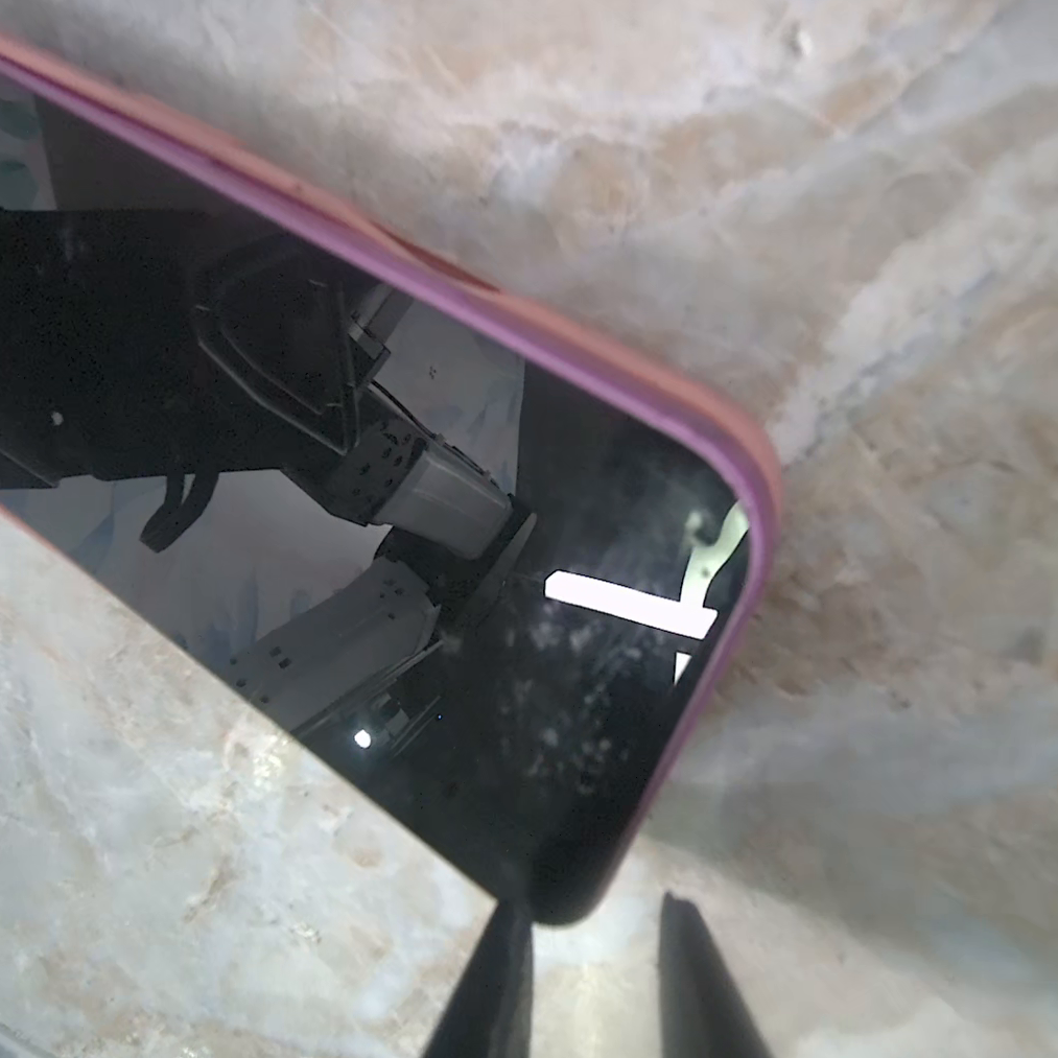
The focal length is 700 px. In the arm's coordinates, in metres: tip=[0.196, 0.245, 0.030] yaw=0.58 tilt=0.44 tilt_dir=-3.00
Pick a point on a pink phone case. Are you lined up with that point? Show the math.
Pink phone case: pixel (191, 139)
Going straight down, the gripper lands at: (610, 893)
Offset right in the image: about -0.062 m
Offset up in the image: about 0.098 m
Image right, in the arm's axes = (cos(yaw), sin(yaw)) = (cos(0.58), sin(0.58)) = (0.836, 0.548)
Image up, in the arm's axes = (-sin(yaw), cos(yaw)) = (-0.548, 0.836)
Move = offset right * image right + offset up * image up = -0.062 * (0.836, 0.548) + 0.098 * (-0.548, 0.836) = (-0.106, 0.048) m
Goal = tip + move = (0.196, 0.245) + (-0.106, 0.048) = (0.090, 0.293) m
Length of the move = sqrt((-0.106)^2 + 0.048^2) = 0.116 m
Lined up (within 0.02 m)? 0.116 >= 0.02, so no
